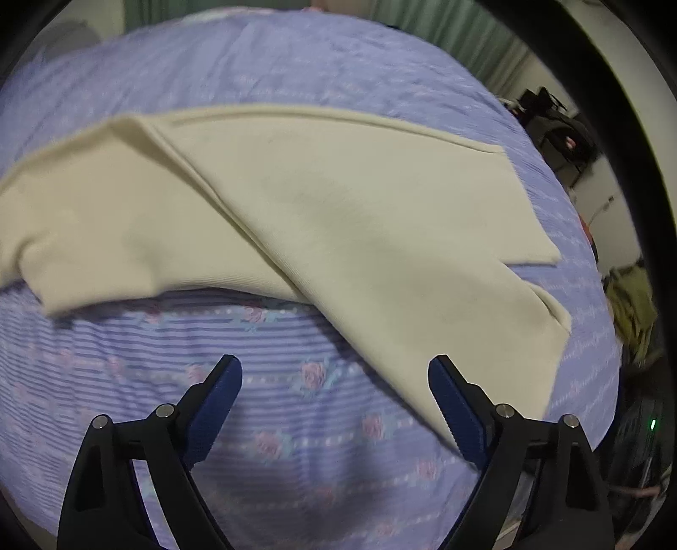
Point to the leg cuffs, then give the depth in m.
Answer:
(546, 322), 0.253 m

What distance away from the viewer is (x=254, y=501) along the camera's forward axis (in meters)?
0.142

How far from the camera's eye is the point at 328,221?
0.234 metres

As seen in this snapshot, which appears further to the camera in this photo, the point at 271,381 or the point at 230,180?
the point at 230,180

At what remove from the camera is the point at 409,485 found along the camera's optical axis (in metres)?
0.169

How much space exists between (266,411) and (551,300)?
354 millimetres

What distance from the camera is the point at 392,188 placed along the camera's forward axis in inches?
10.62

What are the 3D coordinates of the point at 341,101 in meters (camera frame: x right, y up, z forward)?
(0.008, 0.281, 0.322)

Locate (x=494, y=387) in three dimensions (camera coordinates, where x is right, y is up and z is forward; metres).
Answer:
(0.157, -0.100, 0.210)

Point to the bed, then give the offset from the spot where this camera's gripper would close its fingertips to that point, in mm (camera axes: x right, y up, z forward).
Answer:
(296,423), offset (-29, -66, 42)

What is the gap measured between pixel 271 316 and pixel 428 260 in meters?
0.158

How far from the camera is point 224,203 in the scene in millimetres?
210

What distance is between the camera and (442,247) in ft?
0.839

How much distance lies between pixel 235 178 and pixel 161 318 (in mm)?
146

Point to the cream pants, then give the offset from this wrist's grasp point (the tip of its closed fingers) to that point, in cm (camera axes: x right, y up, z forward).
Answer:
[339, 220], offset (0.3, 9.6, 10.7)

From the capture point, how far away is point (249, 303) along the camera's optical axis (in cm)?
19.7

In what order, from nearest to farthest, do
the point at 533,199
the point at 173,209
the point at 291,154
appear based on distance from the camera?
1. the point at 173,209
2. the point at 291,154
3. the point at 533,199

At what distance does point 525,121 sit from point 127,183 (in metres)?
2.394

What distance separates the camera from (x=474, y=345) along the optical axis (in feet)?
0.725

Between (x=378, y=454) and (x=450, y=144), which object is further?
(x=450, y=144)
